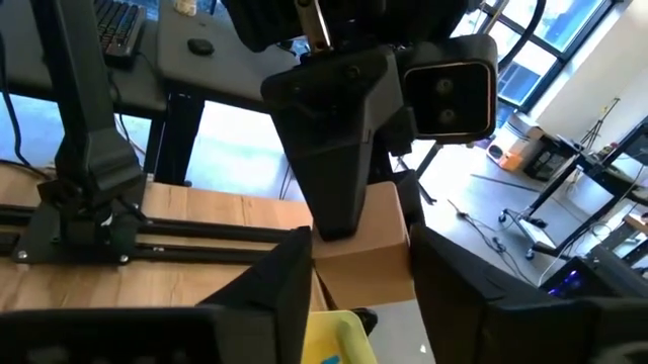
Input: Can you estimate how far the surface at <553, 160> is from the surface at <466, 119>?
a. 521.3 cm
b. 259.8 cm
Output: a. 521.3 cm
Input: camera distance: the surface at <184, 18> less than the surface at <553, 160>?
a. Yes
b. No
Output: a. Yes
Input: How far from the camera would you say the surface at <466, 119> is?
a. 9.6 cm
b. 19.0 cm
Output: b. 19.0 cm
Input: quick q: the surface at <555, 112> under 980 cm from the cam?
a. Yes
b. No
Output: a. Yes
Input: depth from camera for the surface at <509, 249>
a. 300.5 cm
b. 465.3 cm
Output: a. 300.5 cm
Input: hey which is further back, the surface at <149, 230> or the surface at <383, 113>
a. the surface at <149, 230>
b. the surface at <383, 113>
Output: a. the surface at <149, 230>
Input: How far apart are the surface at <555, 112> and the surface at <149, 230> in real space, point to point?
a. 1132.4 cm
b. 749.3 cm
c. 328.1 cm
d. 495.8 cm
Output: d. 495.8 cm
